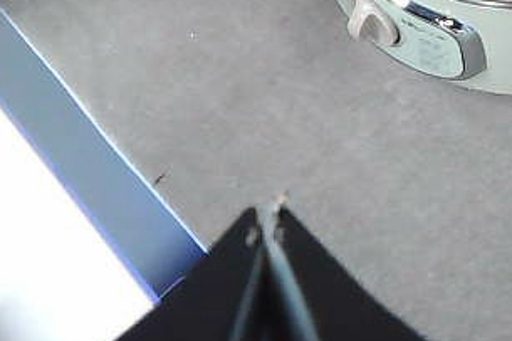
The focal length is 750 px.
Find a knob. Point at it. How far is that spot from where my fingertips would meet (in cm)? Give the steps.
Where the fingertips would meet: at (266, 226), depth ≈ 13.4 cm
Knob: at (371, 24), depth ≈ 41.0 cm
Forward = object depth - fingertip depth = 41.0 - 13.4 = 27.6 cm
Right of the fingertips ≈ 5.7 cm
Down from the fingertips ≈ -5.6 cm
Distance = √(forward² + right² + down²) = √(27.6² + 5.7² + (-5.6)²) = 28.7 cm
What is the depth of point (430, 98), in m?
0.481
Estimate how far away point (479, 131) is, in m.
0.466
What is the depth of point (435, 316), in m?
0.434
